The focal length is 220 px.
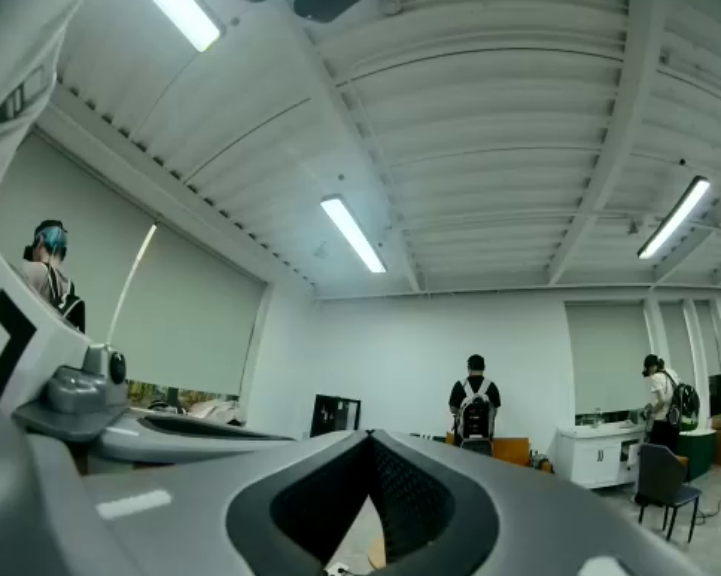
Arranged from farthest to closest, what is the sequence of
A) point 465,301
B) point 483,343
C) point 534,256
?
point 465,301 > point 483,343 > point 534,256

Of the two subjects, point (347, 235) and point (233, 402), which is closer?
point (347, 235)

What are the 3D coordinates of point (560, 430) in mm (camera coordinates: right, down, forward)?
(2346, 1586, 1727)

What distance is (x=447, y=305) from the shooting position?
10.264ft

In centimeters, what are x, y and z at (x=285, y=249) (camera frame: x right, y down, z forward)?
(-103.7, -54.8, 307.4)

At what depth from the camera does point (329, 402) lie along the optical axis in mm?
2838

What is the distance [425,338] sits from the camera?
3047 mm

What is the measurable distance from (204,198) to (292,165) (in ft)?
4.004

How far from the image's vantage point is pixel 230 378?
2.618m

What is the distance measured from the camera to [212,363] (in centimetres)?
243.0

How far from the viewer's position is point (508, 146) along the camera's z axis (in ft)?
4.439

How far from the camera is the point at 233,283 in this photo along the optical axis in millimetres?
2848

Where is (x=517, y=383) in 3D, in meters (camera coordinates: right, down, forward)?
(1.979, 1.146, 2.289)

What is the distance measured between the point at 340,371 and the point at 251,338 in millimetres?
1424

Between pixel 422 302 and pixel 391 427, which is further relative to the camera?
pixel 422 302

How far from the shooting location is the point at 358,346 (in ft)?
11.160

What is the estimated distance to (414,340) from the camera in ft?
10.166

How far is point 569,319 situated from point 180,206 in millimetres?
4934

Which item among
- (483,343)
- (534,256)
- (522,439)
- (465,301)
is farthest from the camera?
(465,301)

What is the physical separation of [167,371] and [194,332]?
53.7 cm

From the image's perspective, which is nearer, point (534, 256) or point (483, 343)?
point (534, 256)

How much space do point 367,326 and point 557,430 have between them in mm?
3014

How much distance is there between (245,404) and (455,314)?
316.8 cm
